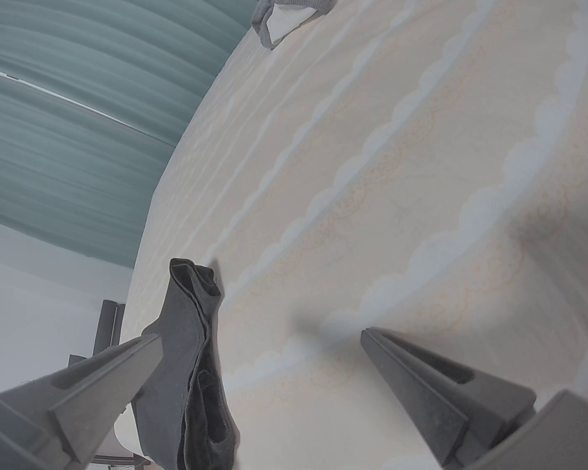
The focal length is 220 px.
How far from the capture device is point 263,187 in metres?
0.21

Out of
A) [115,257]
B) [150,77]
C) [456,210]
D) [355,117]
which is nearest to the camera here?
[456,210]

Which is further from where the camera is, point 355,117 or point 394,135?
point 355,117

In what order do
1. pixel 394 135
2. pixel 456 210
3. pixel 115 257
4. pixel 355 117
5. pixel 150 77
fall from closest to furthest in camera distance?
1. pixel 456 210
2. pixel 394 135
3. pixel 355 117
4. pixel 150 77
5. pixel 115 257

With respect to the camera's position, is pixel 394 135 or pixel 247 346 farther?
pixel 247 346

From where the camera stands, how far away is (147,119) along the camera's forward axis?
4.035ft

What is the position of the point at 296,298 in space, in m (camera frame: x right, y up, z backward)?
(0.002, -0.040, -0.137)

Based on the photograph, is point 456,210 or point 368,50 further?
point 368,50

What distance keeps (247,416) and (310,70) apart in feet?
1.09

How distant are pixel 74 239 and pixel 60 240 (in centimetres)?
18.8

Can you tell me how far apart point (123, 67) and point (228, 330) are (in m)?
1.74

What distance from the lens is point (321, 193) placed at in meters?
0.15

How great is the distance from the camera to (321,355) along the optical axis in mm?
111

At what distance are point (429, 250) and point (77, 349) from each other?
8.915ft

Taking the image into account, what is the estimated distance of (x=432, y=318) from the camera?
8.2 cm

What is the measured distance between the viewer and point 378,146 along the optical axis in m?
0.13

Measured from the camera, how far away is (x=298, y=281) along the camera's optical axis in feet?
0.47

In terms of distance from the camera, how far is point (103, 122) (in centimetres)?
108.7

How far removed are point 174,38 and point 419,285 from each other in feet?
5.63

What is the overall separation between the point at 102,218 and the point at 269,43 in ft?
7.10

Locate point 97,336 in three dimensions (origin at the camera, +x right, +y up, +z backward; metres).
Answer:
(-1.816, -1.006, -1.453)

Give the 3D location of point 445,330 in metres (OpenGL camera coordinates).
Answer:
(0.062, -0.038, -0.077)

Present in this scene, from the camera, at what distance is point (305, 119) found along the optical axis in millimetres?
190
